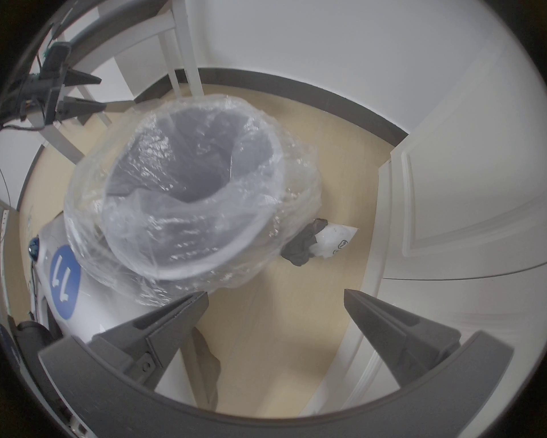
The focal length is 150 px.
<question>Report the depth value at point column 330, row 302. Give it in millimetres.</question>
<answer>334</answer>
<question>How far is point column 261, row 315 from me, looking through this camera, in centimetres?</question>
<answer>31.2</answer>
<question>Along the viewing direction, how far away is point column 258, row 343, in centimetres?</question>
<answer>29.1</answer>
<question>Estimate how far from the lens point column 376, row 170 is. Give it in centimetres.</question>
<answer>46.4</answer>
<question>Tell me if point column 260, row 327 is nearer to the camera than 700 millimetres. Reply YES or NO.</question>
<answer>YES</answer>
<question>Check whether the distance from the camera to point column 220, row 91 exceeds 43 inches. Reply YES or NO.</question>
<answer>NO</answer>
